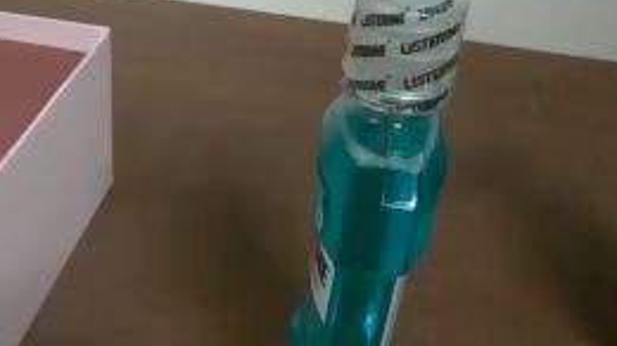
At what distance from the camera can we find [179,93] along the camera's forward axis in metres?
0.503

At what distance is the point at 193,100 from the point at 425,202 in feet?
0.989

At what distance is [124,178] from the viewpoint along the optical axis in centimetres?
42.0

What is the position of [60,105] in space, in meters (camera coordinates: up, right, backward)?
(0.028, -0.103, -0.309)

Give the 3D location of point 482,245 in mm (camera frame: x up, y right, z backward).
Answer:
(-36, 88, -414)

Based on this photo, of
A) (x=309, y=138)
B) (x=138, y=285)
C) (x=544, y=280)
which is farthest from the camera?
(x=309, y=138)

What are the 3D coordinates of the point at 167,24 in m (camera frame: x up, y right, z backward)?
(0.116, -0.111, -0.589)

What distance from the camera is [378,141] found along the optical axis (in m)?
0.217

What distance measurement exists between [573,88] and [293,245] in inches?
11.30

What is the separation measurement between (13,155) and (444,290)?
21.3 centimetres

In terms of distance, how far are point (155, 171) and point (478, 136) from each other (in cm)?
20.9

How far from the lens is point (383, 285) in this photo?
235 mm

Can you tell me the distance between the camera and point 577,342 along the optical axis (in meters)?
0.366

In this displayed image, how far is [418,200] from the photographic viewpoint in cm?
22.1

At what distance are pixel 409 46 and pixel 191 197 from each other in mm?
233

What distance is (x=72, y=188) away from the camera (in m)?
0.350

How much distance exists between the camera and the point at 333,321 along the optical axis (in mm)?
247

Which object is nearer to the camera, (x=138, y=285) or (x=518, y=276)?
(x=138, y=285)

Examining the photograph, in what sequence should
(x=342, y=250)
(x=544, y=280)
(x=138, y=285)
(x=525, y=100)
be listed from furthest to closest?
1. (x=525, y=100)
2. (x=544, y=280)
3. (x=138, y=285)
4. (x=342, y=250)

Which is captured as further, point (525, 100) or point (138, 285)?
point (525, 100)

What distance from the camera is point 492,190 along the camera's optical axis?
457 mm

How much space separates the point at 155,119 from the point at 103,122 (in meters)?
0.098
